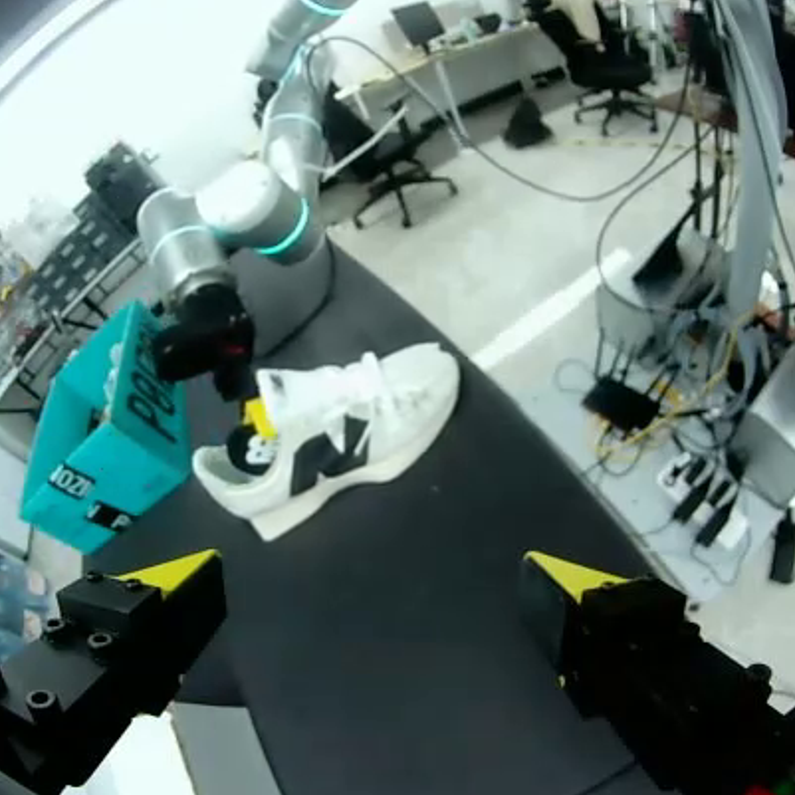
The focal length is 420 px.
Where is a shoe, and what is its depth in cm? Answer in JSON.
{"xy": [353, 427], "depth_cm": 39.5}
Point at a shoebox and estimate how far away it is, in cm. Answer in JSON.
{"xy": [110, 453], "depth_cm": 48.1}
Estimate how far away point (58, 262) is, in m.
2.196
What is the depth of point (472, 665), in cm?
28.3
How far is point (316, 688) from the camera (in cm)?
31.8
